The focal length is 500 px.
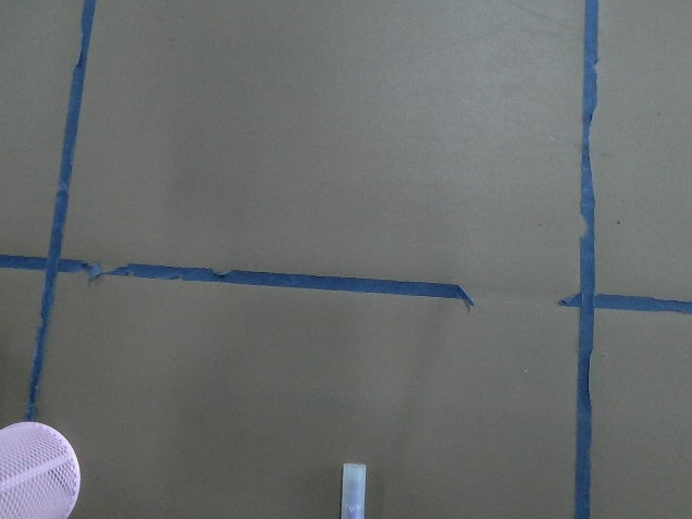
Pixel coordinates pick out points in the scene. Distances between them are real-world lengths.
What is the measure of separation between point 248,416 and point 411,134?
240 mm

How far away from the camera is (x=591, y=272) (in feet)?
1.176

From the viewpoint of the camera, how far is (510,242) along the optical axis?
36.5cm

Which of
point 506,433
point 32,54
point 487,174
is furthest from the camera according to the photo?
point 32,54

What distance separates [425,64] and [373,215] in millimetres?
125

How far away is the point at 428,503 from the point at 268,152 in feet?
0.913

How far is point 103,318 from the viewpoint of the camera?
37.8 centimetres

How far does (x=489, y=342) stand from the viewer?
1.171 ft

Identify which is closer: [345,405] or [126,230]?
[345,405]

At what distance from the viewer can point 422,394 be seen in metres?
0.355

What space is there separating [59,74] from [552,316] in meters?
0.427

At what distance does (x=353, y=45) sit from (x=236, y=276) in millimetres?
201

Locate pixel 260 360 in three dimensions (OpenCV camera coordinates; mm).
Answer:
(-62, 74, 366)

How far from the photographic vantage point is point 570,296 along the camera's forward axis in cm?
35.7

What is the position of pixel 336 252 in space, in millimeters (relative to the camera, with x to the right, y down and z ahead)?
(-7, -5, 373)

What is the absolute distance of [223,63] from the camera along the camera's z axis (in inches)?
15.68

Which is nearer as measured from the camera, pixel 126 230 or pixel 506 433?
pixel 506 433

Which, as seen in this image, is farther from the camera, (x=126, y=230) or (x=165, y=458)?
(x=126, y=230)

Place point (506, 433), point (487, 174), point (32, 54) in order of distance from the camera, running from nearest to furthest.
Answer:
point (506, 433), point (487, 174), point (32, 54)

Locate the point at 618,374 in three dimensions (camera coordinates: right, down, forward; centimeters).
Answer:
(18.9, 8.0, 34.8)

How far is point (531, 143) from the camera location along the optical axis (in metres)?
0.373

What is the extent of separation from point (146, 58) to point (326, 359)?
0.279 metres

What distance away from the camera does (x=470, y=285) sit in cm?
36.3
